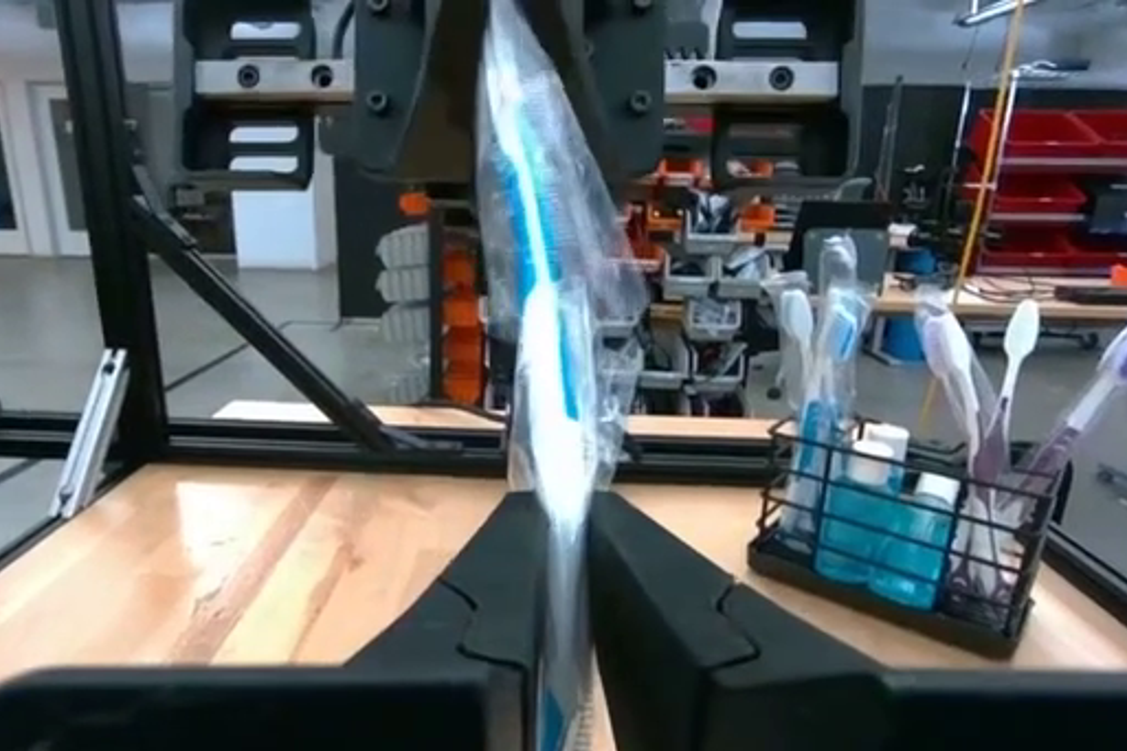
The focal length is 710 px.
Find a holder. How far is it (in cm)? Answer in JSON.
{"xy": [974, 618], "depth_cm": 40.0}
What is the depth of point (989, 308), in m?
2.00
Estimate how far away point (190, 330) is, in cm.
435.8
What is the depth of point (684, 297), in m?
2.28
